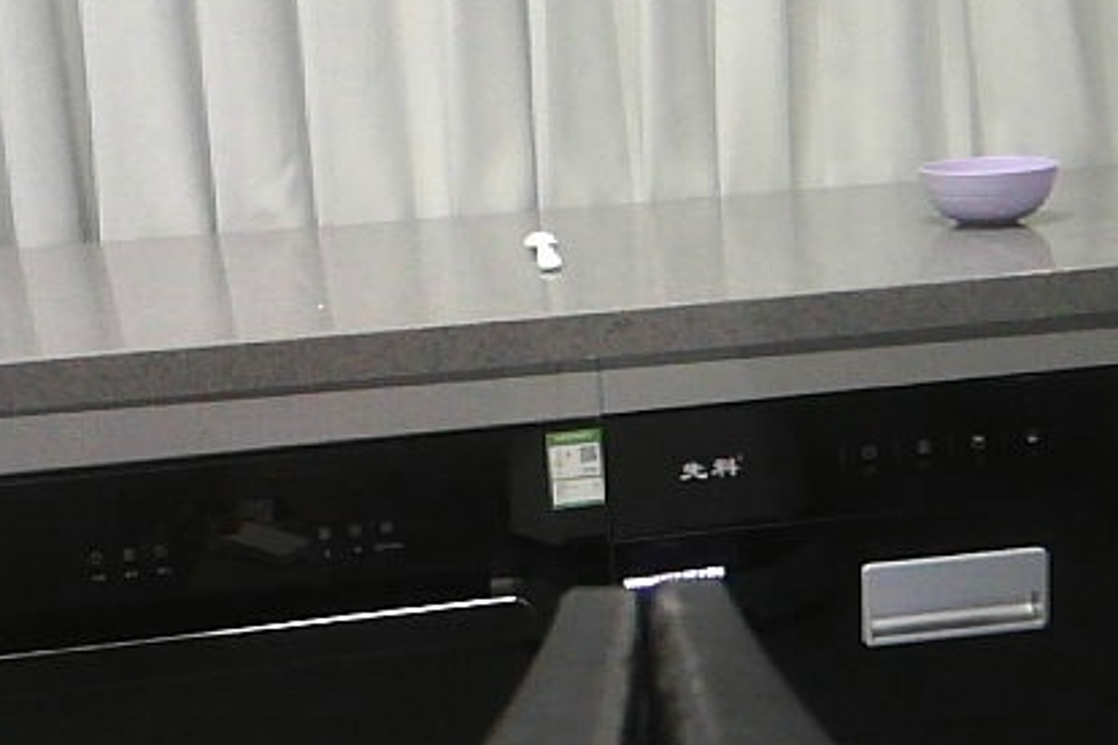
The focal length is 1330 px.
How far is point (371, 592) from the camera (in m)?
1.087
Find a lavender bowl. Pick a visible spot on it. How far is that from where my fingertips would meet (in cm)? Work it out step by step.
Where the fingertips would meet: pixel (640, 667), depth ≈ 12.0 cm
Lavender bowl: pixel (978, 190), depth ≈ 126.3 cm
Ahead = object depth − fingertip depth = 126.3 − 12.0 = 114.3 cm
Right of the fingertips ≈ 32.2 cm
Down from the fingertips ≈ -16.7 cm
Total distance = √(ahead² + right² + down²) = √(114.3² + 32.2² + (-16.7)²) = 119.9 cm
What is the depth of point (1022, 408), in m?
1.062
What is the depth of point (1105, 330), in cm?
106.1
